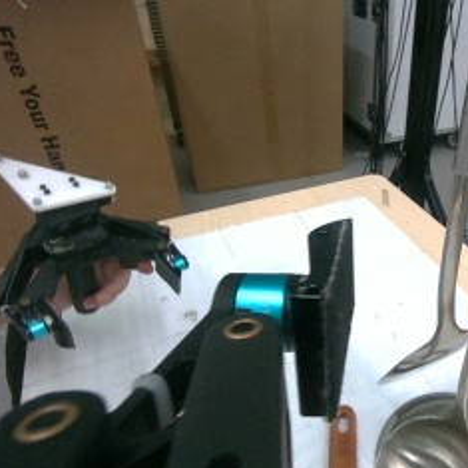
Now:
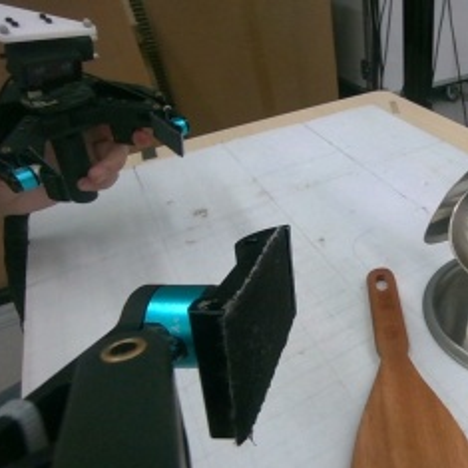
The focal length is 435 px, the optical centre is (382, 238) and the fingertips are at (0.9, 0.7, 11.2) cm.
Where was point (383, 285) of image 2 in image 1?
[344, 425]
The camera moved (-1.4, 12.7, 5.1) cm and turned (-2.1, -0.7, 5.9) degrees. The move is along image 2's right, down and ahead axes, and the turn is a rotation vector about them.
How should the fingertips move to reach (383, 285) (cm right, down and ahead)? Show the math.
Same point in image 1: (344, 425)
Lens distortion: small
Corrected for the turn = (344, 425) rotated by (2.1, 0.7, -5.9) degrees = (368, 409)
Disparity in y = 409 - 285 = 124 px
Pixels from centre = 409 - 238 = 171 px
Depth = (focal length × move down - pixels from centre × move ahead) / disparity = (435 × 12.7 - 171 × 5.1) / 124 = (5524.5 - 872.1) / 124 = 4652.4 / 124 = 37.5 cm
Right of the camera = (x - centre x) × depth / focal length = (383 - 382) × 37.5 / 435 = 0.1 cm
Down from the camera = (y - centre y) × depth / focal length = (285 - 238) × 37.5 / 435 = 4.1 cm
From the fingertips = (right, down, depth) - fingertips = (0.1, 4.1, 37.5) - (0.9, 0.7, 11.2) = (-0.8, 3.4, 26.3) cm
If I closed now, would that point be between the fingertips? no
